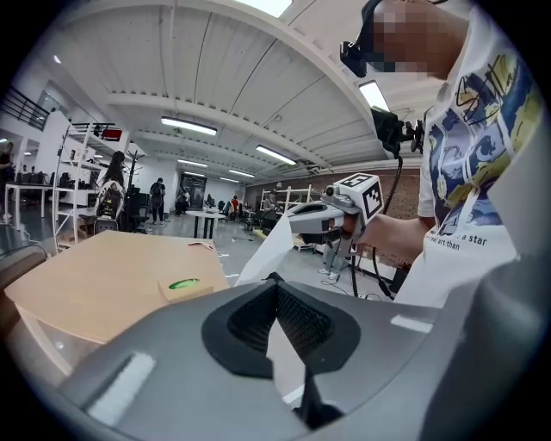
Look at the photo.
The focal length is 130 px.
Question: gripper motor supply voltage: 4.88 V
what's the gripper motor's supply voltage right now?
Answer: 4.88 V

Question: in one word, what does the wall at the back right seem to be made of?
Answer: brick

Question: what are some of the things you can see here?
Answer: a table, a small box, a gripper, people, ceiling lights

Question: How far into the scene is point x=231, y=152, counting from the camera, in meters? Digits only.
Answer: 3.90

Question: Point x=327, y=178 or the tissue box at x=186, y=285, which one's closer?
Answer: tissue box at x=186, y=285

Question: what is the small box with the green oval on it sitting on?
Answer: it's sitting on the light wooden table.

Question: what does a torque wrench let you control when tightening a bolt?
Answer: how much torque you apply

